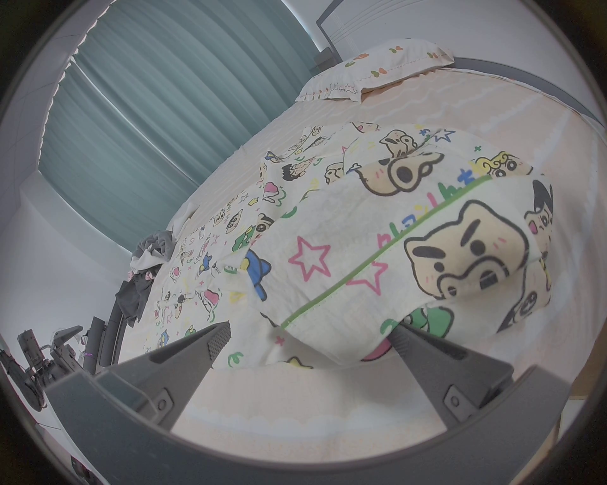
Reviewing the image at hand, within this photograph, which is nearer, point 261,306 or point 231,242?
point 261,306

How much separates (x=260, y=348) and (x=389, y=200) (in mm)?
134

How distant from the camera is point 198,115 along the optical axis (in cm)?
101.3

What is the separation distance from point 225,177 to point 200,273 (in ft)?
1.75

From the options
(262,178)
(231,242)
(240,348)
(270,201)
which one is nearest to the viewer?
(240,348)

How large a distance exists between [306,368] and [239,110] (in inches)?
65.16

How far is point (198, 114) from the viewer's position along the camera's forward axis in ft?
3.31

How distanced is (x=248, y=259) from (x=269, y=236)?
21mm

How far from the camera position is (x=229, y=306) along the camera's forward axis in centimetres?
14.5

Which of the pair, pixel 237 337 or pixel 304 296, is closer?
pixel 304 296

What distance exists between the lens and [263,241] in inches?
4.20

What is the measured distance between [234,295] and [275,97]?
1605 mm

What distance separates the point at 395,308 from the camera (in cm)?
7.7

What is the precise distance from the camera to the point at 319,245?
9.4cm

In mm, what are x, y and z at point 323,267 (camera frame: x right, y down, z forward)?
(11, 14, 92)

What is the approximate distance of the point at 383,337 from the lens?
7.6 centimetres

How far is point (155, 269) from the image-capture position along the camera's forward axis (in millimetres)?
553

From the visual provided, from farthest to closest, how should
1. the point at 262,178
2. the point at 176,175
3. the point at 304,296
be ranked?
the point at 176,175
the point at 262,178
the point at 304,296

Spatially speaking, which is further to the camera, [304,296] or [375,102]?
[375,102]

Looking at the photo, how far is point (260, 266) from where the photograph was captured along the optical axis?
0.10 m

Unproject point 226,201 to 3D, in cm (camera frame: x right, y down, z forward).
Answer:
(-20.2, -11.0, 40.1)

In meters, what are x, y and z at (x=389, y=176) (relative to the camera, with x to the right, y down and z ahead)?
(0.047, -0.036, 0.080)

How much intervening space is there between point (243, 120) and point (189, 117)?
1.586 ft
